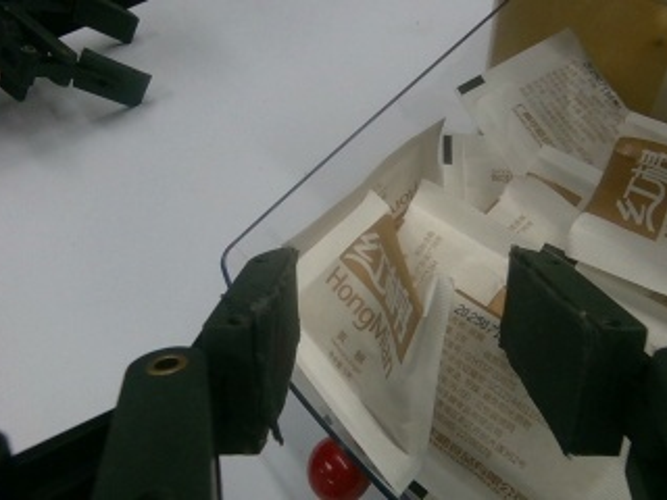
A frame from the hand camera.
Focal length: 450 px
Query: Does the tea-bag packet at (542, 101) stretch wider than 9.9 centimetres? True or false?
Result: False
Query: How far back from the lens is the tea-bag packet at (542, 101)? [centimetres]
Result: 15.4
